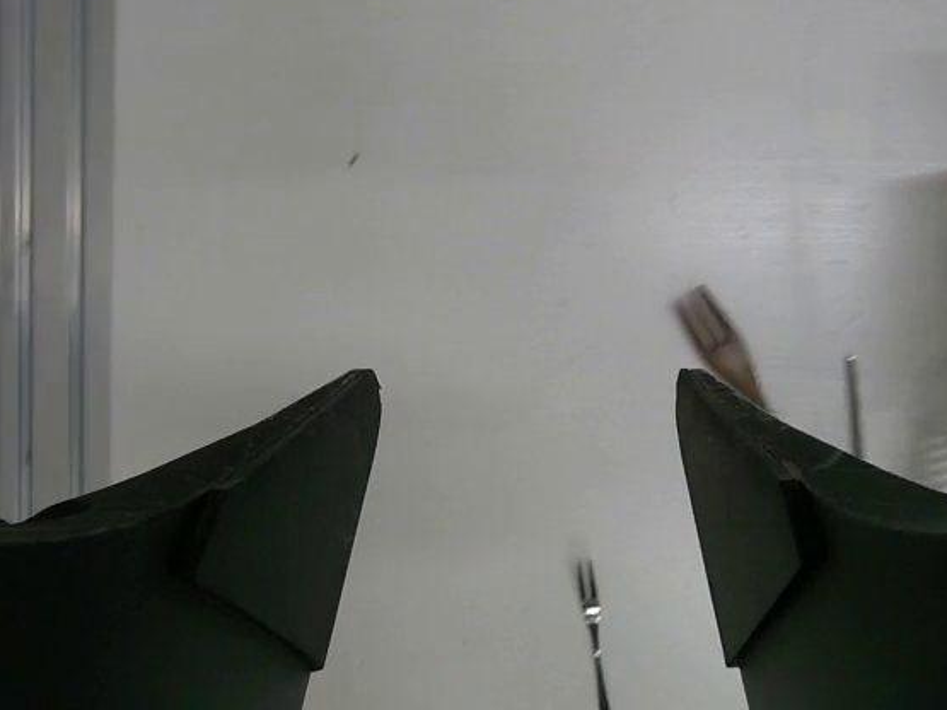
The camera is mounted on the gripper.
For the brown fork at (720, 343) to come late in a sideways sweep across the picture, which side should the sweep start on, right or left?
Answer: Left.
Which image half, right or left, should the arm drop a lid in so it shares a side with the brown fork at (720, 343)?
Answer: Right.
